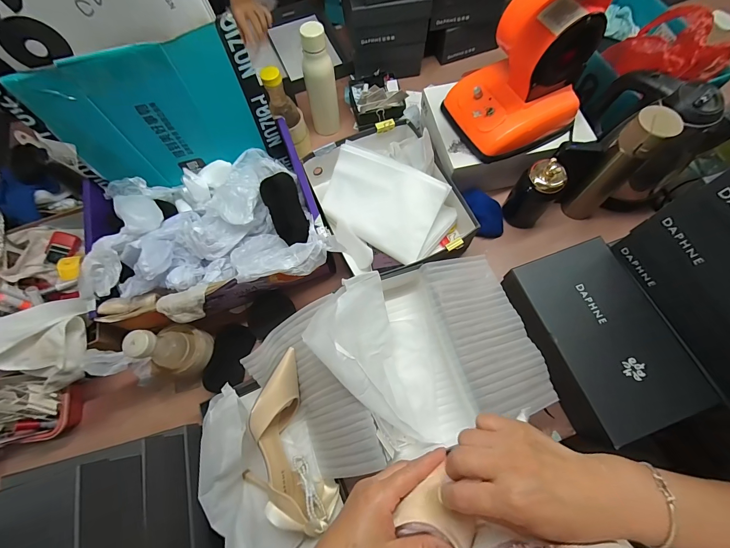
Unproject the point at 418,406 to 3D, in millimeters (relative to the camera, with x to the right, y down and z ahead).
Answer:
(95, 233, 581)

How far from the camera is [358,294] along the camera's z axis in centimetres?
53.4

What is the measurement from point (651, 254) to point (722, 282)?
0.10m

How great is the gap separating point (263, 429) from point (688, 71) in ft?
3.34

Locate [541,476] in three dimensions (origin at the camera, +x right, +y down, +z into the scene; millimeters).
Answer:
(131, 150, 244)

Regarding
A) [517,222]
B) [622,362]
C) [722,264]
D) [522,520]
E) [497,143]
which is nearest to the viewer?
[522,520]

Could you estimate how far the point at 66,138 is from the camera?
1.809 feet

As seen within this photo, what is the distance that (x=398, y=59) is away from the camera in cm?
83.6

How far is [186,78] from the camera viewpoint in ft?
1.70

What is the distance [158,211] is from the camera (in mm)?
600

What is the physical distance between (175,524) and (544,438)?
476 mm

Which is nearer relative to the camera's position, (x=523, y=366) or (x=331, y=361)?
(x=331, y=361)

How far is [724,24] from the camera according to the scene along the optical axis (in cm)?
88.1

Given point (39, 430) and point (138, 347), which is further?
point (39, 430)

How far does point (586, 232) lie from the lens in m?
0.70

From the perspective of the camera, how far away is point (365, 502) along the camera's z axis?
0.28 metres

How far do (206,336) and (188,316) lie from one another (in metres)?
0.07

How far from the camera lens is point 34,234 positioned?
0.65m

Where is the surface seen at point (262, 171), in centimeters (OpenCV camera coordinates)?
(-18.5, -18.5, 59.2)

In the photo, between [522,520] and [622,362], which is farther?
[622,362]

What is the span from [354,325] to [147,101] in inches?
19.23

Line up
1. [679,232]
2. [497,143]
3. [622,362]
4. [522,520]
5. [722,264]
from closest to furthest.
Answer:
[522,520], [722,264], [679,232], [622,362], [497,143]

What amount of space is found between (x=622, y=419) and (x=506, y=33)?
0.65 meters
